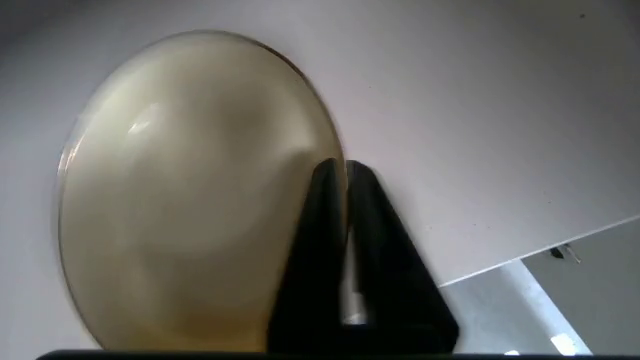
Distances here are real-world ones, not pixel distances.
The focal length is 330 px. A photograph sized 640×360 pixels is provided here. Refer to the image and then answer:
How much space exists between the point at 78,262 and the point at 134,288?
0.032m

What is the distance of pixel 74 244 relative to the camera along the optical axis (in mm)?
170

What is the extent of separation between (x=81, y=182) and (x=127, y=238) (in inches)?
1.48

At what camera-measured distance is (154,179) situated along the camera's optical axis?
0.176 metres

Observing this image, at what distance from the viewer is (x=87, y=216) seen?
0.568 feet

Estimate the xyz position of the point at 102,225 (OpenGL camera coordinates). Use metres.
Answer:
(-0.116, -0.025, -0.175)

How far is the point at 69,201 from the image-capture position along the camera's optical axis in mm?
171

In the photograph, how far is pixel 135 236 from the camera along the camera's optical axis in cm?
17.5

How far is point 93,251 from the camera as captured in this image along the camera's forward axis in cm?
17.2

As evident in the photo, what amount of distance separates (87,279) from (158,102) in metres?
0.099

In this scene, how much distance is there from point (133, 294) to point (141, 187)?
55 mm

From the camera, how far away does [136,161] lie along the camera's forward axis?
177mm

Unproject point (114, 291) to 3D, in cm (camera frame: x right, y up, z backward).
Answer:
(-10.5, -5.8, -16.8)

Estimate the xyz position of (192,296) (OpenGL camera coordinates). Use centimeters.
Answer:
(-6.4, -5.9, -16.5)

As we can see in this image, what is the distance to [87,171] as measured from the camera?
0.566 ft

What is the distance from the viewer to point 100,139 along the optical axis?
0.173 meters
